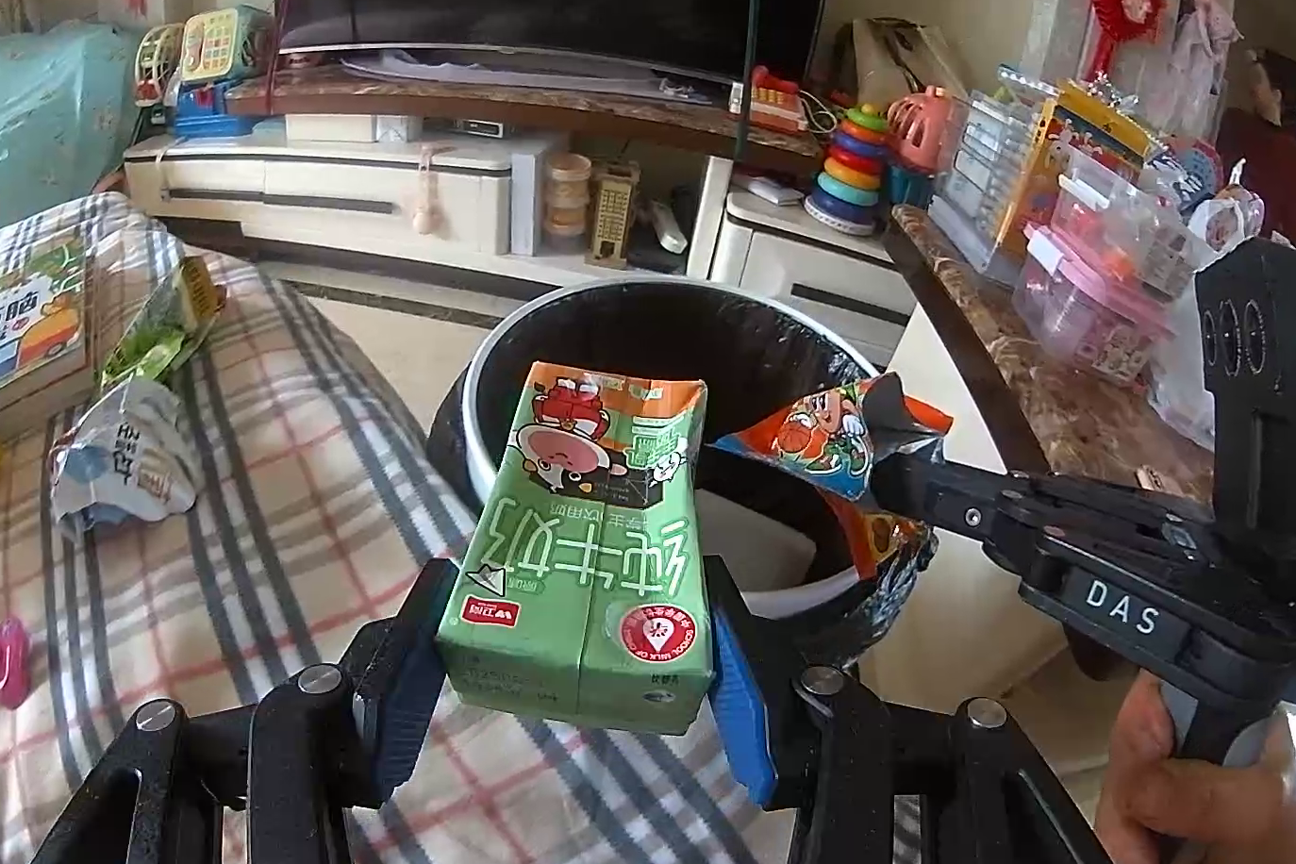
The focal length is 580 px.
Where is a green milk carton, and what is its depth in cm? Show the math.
Position in the image: (587, 539)
Opposite edges: (474, 534), (701, 560)
Size in pixels = sqrt((701 - 474)**2 + (560 - 534)**2) = 228 px
Actual size ~ 4.3 cm
Depth = focal length * actual size / size in pixels = 580 * 4.3 / 228 = 10.9 cm
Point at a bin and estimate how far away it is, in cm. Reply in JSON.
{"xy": [502, 369], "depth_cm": 26.8}
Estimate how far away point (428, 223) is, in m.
1.12
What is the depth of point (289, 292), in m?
0.34
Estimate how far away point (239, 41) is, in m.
1.04
